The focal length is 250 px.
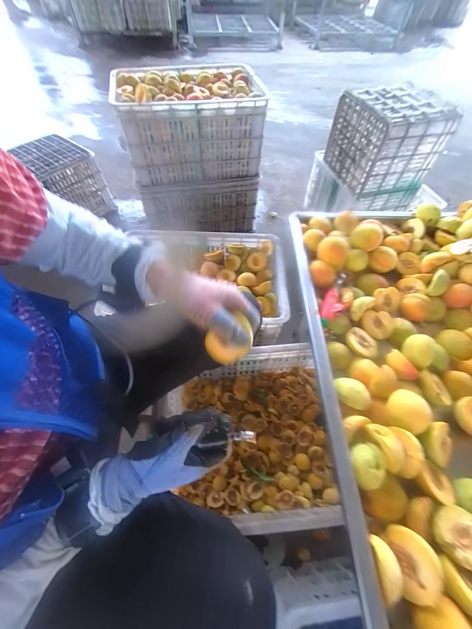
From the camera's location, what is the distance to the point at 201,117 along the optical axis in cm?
87.6

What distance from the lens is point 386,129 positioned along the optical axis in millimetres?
852

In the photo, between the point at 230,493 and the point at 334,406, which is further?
the point at 230,493

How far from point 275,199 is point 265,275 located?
35.35 inches

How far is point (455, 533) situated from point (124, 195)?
5.792 ft

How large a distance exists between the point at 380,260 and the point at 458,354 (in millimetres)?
239

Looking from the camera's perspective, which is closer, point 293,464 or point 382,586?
point 382,586

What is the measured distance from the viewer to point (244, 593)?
10.22 inches

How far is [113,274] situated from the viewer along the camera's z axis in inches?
13.44

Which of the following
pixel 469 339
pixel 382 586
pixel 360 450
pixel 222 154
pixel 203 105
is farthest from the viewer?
pixel 222 154

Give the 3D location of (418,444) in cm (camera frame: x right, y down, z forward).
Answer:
(25.5, 18.3, 35.1)

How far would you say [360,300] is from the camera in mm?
501

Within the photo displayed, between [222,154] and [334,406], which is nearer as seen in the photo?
[334,406]

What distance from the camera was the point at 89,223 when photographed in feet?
1.108

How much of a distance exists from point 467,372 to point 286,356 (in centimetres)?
35.7

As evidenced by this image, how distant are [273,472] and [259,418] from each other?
0.125 metres

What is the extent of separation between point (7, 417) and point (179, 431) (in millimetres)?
158

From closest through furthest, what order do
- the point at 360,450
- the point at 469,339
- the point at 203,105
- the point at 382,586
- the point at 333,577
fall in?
the point at 382,586, the point at 360,450, the point at 469,339, the point at 333,577, the point at 203,105

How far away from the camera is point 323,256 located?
0.570 meters

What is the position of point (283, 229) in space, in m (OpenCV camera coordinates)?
(0.252, -0.451, 1.326)

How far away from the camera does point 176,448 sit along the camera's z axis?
277 mm

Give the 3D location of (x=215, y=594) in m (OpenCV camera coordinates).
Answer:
(-0.022, 0.302, 0.269)

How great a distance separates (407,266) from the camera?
23.54 inches
